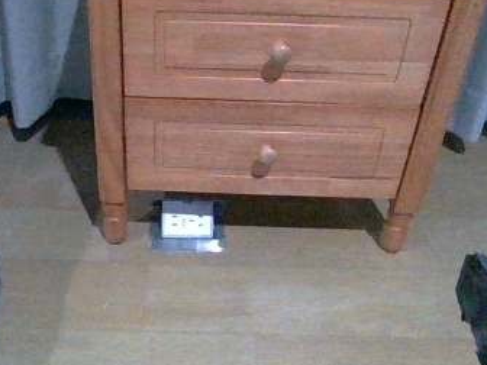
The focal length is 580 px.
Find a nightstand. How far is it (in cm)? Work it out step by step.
Pixel: (286, 9)
Opposite edges: (91, 47), (467, 59)
Size in the image = √((467 − 91)² + (59 − 47)²) = 376 px
Real size ≈ 43.5 cm
Distance from the camera = focal length × real size / size in the image = 580 × 43.5 / 376 = 67.1 cm
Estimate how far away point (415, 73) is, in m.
0.680
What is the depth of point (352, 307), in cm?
78.1
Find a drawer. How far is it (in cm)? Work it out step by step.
Pixel: (199, 41)
Opposite edges: (123, 39), (434, 49)
Size in the image = √((434 − 123)² + (49 − 39)²) = 311 px
Real size ≈ 36.0 cm
Distance from the camera = focal length × real size / size in the image = 580 × 36.0 / 311 = 67.1 cm
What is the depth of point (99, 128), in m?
0.738
